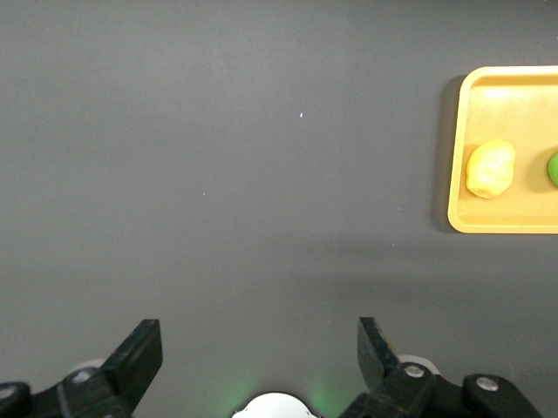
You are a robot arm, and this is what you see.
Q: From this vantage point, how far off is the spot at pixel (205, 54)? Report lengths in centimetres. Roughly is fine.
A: 55
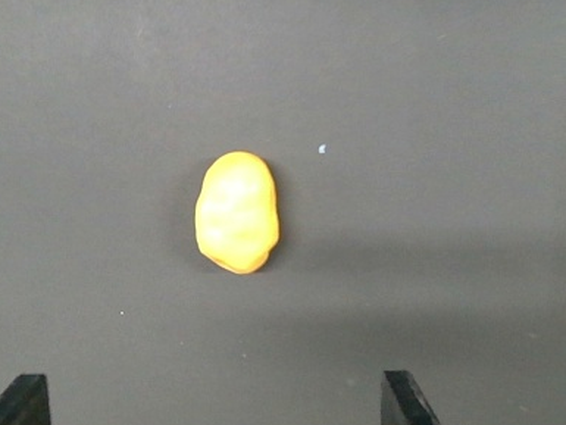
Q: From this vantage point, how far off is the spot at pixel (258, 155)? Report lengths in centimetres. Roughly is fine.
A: 46
